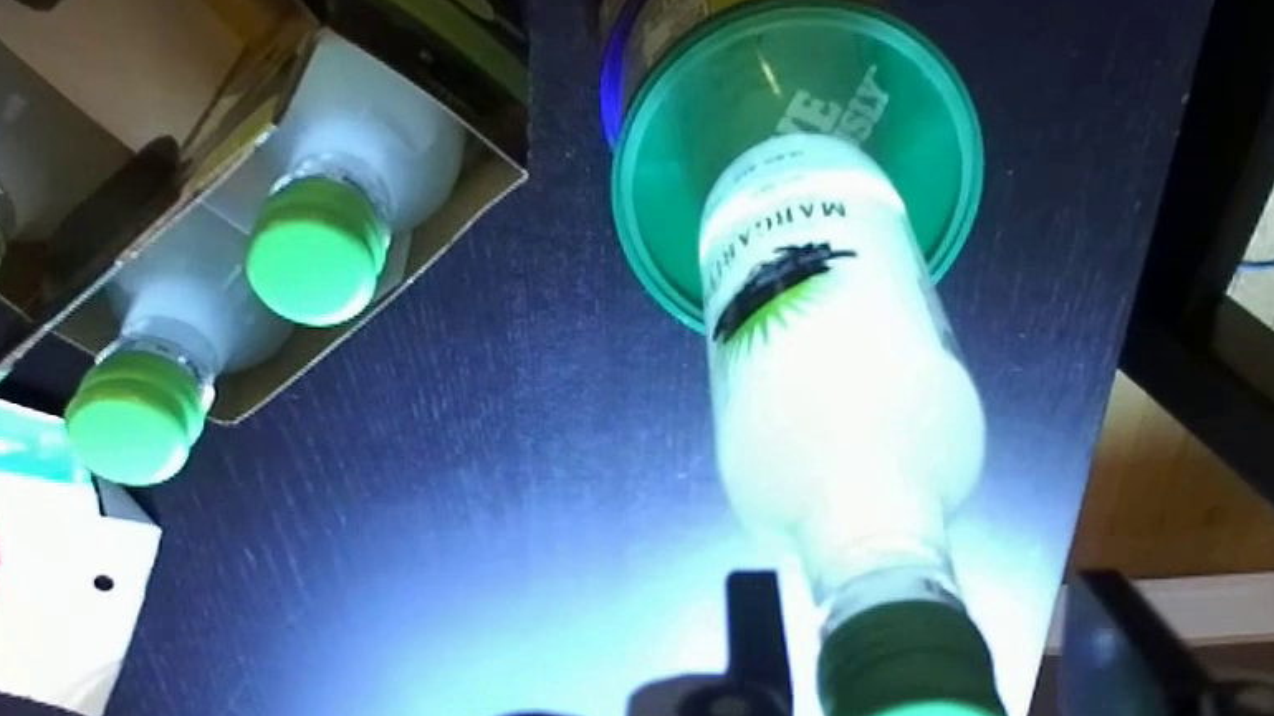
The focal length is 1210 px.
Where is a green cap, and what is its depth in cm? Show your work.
Pixel: (318, 245)
Edge pixels: (294, 321), (341, 182)
Span in the image = sqrt((341 - 294)^2 + (321 - 182)^2) = 147 px
Physical span ≈ 2.9 cm
Depth = focal length * physical span / span in the image = 1210 * 2.9 / 147 = 23.9 cm
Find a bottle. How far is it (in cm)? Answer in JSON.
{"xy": [10, 154], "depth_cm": 26.7}
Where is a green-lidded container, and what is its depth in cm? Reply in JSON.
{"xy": [804, 63], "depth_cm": 26.6}
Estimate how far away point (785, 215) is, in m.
0.240
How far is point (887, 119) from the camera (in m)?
0.276
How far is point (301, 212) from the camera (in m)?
0.236
